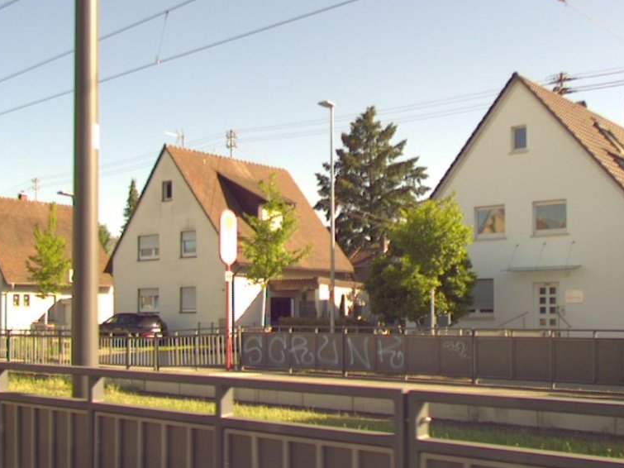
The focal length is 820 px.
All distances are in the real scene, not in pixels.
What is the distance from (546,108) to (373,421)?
21307 mm

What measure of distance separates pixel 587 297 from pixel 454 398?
1786 cm

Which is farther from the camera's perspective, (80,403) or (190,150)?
(190,150)

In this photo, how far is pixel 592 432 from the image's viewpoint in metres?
10.2

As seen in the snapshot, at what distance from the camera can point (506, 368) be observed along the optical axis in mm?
14172

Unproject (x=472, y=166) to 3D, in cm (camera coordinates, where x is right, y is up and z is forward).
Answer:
(587, 239, 3101)

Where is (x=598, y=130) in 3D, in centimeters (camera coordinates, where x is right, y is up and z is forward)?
(1106, 388, 3291)

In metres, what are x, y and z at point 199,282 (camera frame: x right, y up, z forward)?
(-5.48, -2.29, 39.61)

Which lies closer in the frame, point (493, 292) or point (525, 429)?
point (525, 429)

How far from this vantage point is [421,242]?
22486 millimetres

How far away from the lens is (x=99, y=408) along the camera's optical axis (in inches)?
486

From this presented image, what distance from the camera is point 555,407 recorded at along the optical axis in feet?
35.1

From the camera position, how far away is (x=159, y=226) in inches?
1642

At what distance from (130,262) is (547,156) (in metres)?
22.7

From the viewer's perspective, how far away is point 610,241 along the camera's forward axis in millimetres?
27718

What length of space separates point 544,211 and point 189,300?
1774 centimetres

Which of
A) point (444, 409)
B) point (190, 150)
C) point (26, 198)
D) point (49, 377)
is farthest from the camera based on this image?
point (26, 198)

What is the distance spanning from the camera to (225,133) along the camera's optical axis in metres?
46.1

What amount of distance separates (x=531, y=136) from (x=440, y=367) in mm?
16622

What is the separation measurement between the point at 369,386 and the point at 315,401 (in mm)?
1087

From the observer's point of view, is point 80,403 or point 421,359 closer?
point 80,403

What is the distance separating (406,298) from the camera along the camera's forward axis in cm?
2713

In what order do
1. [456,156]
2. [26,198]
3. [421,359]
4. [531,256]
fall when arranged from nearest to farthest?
[421,359], [531,256], [456,156], [26,198]
